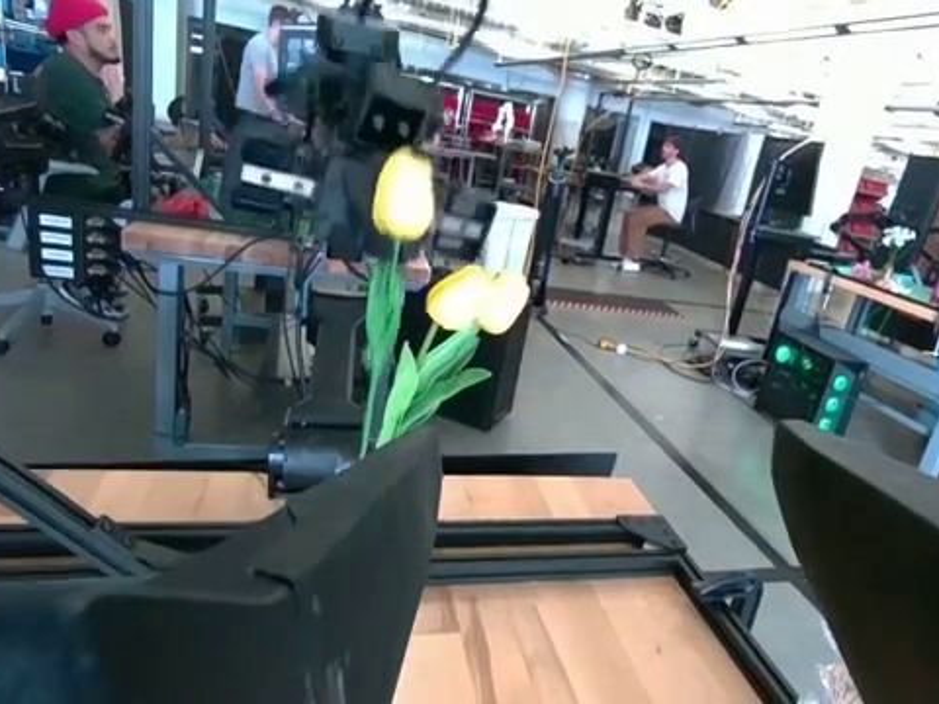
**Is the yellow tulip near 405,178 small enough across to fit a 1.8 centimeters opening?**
No

